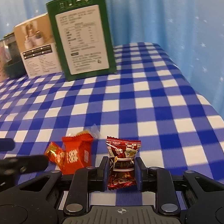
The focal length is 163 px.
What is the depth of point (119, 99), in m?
0.290
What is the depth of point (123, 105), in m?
0.276
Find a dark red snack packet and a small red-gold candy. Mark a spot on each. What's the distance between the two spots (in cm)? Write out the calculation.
Dark red snack packet: at (123, 148), depth ~ 14.2 cm
Small red-gold candy: at (55, 153), depth ~ 18.9 cm
Difference in the image plane ~ 8.6 cm
Depth difference = 18.9 - 14.2 = 4.7 cm
Distance = sqrt(difference in the image plane**2 + depth difference**2) = sqrt(8.6**2 + 4.7**2) = 9.8 cm
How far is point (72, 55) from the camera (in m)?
0.338
